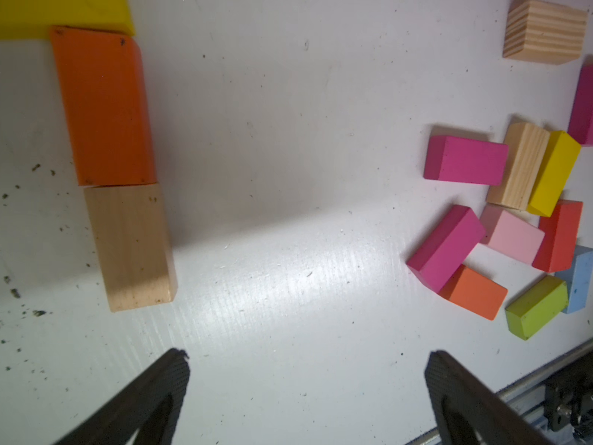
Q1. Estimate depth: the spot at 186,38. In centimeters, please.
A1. 12.7

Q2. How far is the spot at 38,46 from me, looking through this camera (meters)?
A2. 0.115

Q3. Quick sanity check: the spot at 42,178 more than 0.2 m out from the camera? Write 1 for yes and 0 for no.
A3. 0

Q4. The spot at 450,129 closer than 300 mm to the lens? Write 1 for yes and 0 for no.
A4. 1

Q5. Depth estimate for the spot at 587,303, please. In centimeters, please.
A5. 26.2

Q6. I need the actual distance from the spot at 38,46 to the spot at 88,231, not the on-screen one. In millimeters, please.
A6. 79

